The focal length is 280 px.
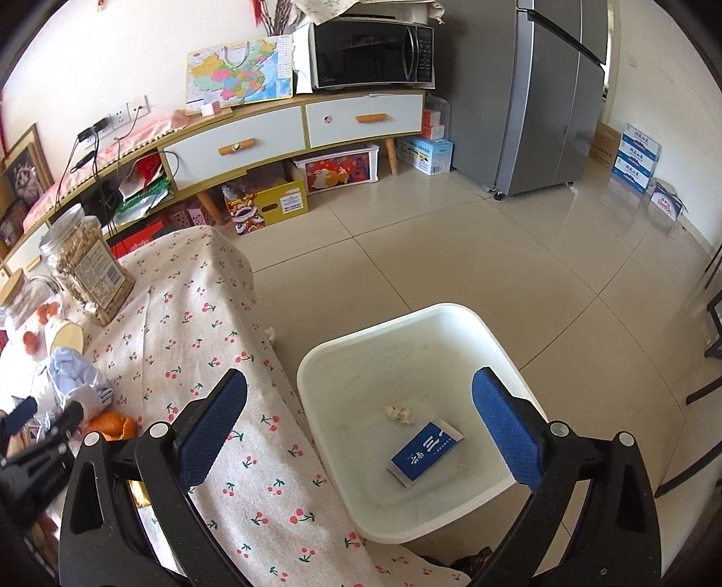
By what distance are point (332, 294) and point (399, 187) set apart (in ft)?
2.027

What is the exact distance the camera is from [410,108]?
2.965 feet

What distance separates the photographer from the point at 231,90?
2.403 ft

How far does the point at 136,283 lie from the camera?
1.011 feet

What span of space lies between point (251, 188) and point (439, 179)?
2.579 ft

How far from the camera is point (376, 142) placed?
1.045 m

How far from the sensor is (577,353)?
0.549m

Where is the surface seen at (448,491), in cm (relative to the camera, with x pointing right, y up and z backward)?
(14.8, -33.4, -37.2)

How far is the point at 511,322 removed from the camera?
2.066 feet

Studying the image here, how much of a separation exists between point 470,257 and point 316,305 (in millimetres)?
473

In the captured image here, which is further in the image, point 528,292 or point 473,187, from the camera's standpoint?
point 473,187

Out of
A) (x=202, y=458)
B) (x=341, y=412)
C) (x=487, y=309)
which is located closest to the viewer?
(x=202, y=458)

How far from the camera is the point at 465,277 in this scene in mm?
738

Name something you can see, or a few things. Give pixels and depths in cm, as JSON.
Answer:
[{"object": "small scrap", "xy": [399, 413], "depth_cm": 47.2}, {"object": "white bin", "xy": [325, 357], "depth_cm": 30.2}, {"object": "blue box", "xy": [426, 454], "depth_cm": 41.9}]

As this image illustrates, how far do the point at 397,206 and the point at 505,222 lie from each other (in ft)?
1.357

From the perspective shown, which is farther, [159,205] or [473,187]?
[473,187]

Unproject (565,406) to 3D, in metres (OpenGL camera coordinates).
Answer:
(0.461, -0.252, -0.467)

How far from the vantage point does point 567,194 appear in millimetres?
1108
